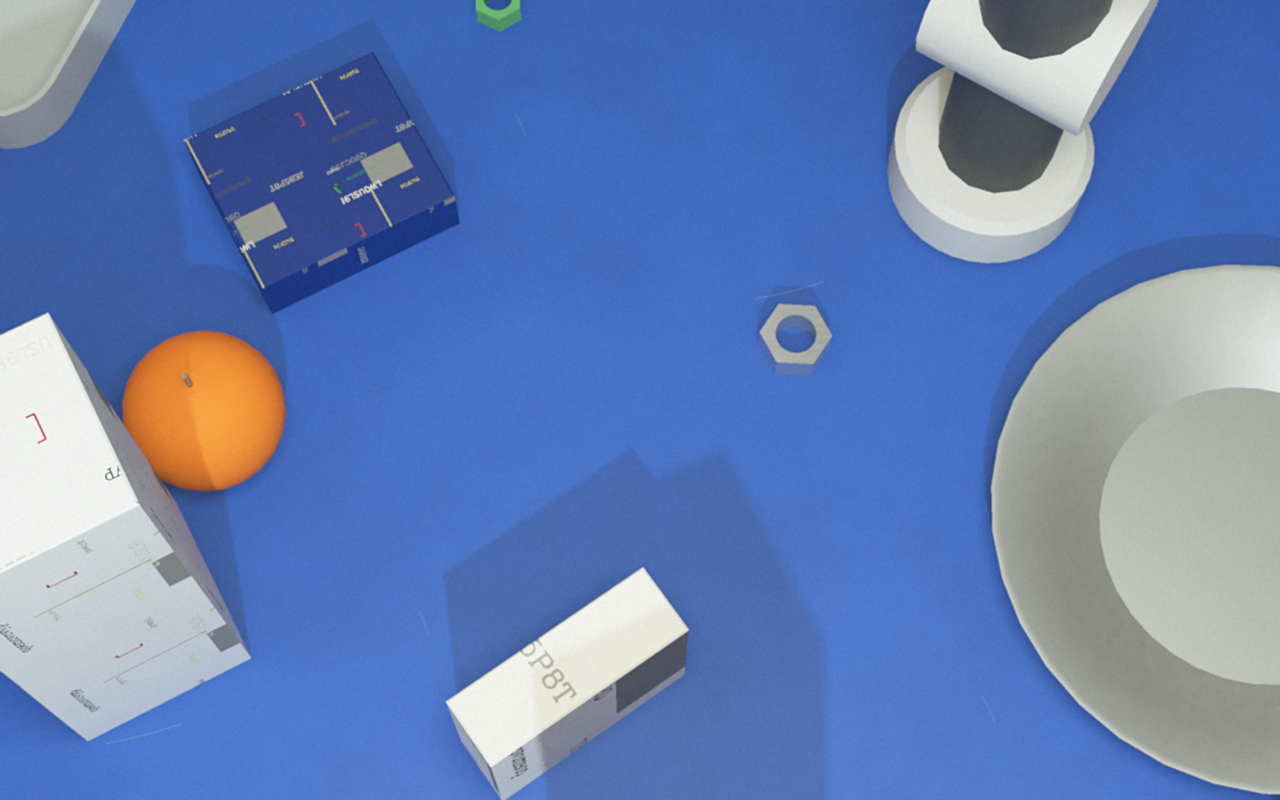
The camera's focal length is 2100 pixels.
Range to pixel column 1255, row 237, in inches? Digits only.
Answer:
35.0
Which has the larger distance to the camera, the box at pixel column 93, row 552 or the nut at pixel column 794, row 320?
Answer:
nut
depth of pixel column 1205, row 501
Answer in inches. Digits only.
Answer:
33.2
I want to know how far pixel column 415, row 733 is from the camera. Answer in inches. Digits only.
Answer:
32.1
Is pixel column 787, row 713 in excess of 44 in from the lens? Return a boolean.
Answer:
False
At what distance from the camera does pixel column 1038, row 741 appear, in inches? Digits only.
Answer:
32.0
